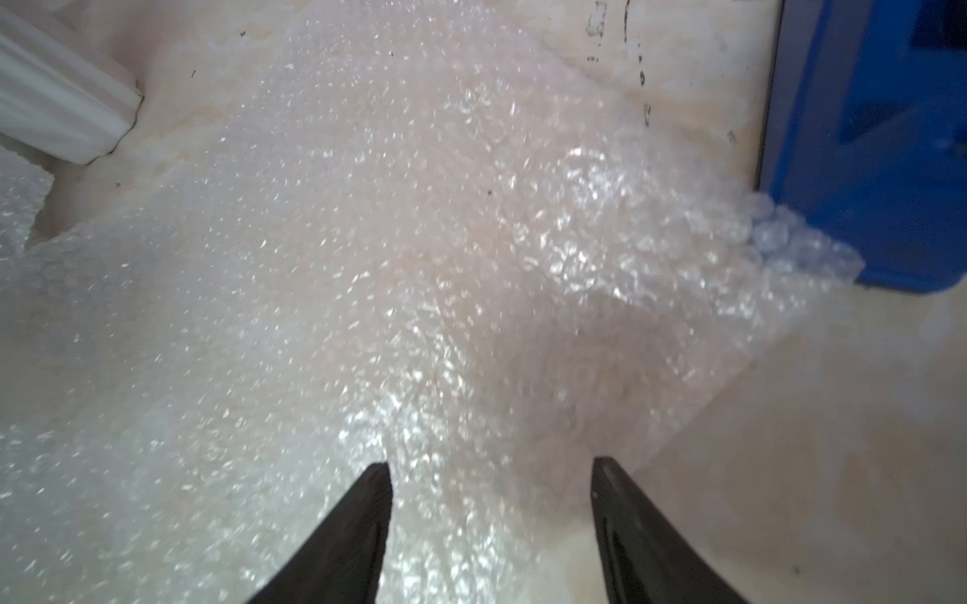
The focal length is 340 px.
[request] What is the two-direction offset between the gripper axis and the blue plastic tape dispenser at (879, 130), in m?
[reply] It's 0.110 meters to the right and 0.085 meters up in the gripper's frame.
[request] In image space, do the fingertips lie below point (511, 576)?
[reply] No.
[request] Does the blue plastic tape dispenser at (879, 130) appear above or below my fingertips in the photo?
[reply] In the photo, the blue plastic tape dispenser at (879, 130) is above the fingertips.
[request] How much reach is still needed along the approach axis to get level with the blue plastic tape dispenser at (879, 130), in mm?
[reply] Close to 43 millimeters.
